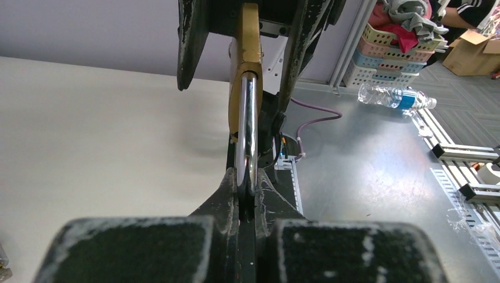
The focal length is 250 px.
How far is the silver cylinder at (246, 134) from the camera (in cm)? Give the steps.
Real span ≈ 5.2 cm
Edge pixels: (246, 72), (246, 190)
Apparent span = 190 - 72 = 118 px
Distance from the camera = focal length × real span / apparent span = 250 × 5.2 / 118 = 11.0 cm
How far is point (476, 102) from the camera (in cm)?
243.7
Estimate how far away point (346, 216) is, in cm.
48.0
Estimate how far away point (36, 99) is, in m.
0.589
